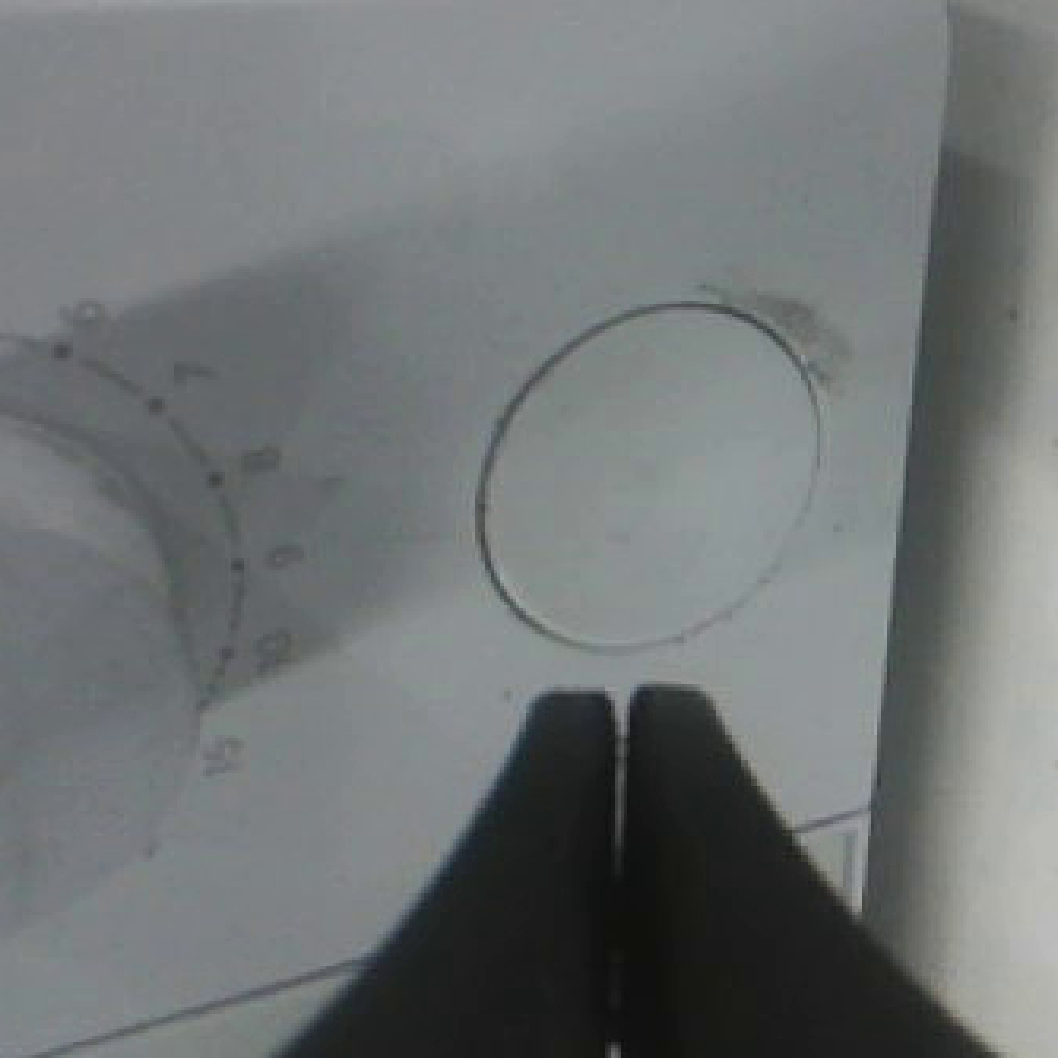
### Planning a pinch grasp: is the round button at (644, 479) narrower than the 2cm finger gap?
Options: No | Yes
No

